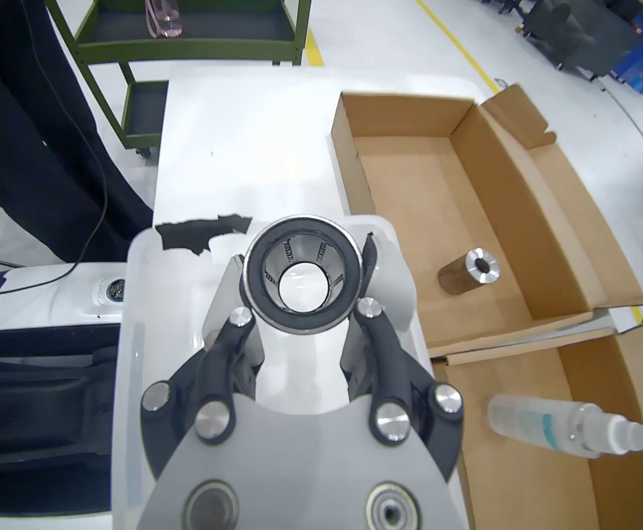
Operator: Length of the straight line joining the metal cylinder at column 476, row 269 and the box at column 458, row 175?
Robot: Approximately 188 millimetres
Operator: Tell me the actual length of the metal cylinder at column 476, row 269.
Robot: Approximately 63 millimetres
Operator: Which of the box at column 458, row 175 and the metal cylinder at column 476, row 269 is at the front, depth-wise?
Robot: The metal cylinder
